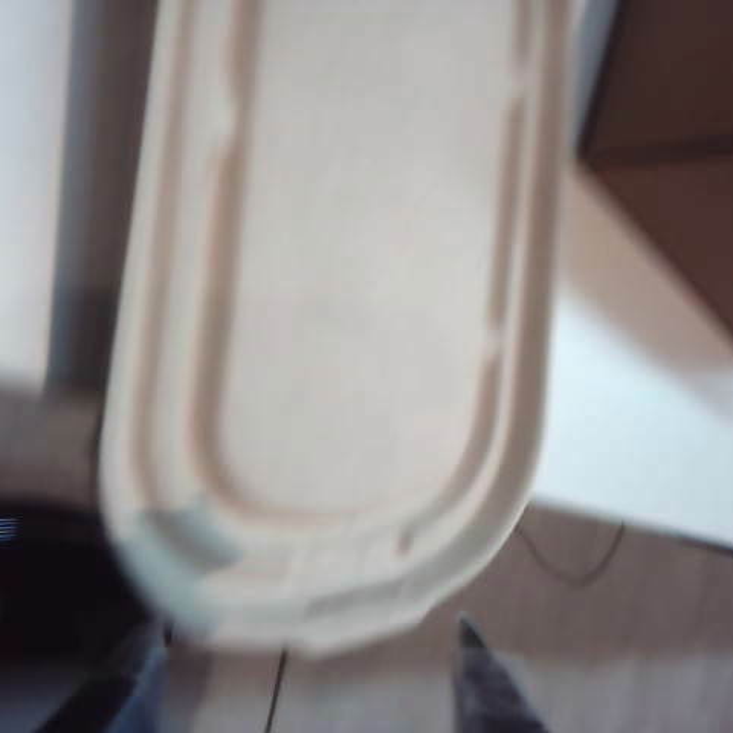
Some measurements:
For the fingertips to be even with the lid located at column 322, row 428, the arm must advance 6 centimetres.
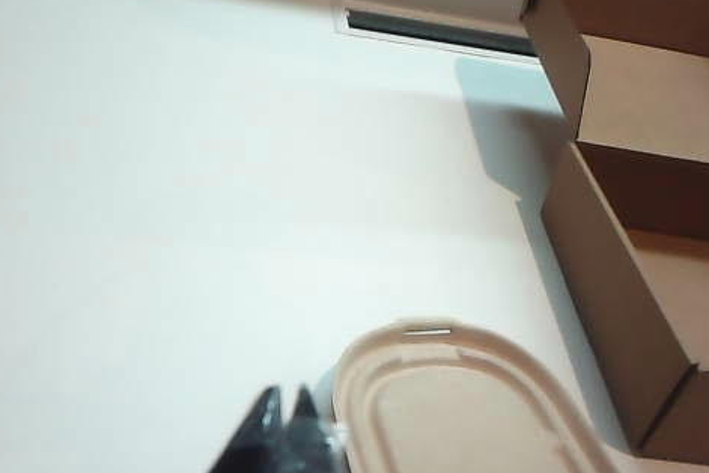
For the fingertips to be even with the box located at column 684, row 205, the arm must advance 33 centimetres.
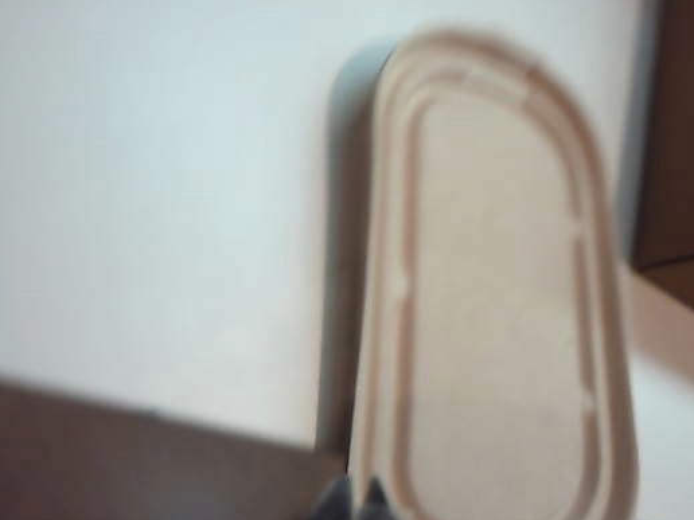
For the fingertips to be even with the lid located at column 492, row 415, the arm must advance 9 centimetres.
